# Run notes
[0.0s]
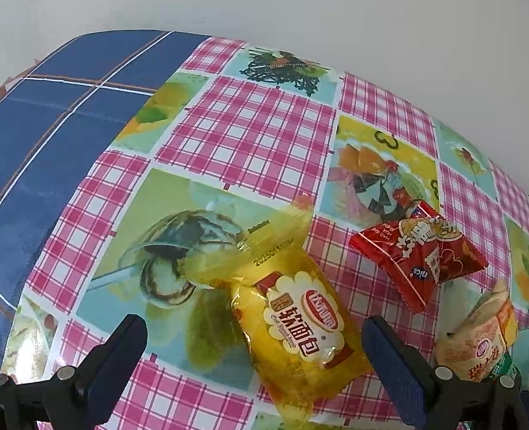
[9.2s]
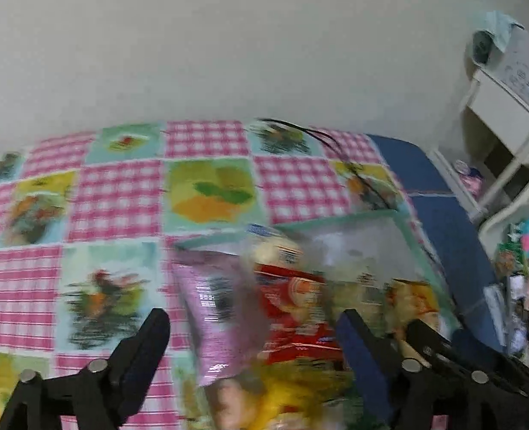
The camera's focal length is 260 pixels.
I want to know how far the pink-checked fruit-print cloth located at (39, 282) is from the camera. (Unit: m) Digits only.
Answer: 0.207
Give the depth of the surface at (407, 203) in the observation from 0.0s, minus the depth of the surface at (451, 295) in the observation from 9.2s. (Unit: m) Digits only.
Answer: -0.102
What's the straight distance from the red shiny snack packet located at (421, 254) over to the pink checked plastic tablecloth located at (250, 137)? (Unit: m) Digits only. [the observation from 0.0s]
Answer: 0.153
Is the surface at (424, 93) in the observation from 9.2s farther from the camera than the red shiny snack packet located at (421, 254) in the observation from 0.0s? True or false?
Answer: true
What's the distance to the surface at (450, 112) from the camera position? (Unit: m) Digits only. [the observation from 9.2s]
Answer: 0.517
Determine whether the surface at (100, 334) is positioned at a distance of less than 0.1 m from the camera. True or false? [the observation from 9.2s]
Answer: false
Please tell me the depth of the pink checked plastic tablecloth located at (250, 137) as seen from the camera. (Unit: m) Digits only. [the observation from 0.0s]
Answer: 0.208
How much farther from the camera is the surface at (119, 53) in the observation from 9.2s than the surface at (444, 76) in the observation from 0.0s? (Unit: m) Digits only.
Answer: 0.053
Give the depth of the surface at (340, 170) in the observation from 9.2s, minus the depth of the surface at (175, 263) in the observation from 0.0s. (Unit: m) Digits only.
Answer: 0.251
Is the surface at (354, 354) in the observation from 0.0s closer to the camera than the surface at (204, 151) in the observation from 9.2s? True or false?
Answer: true
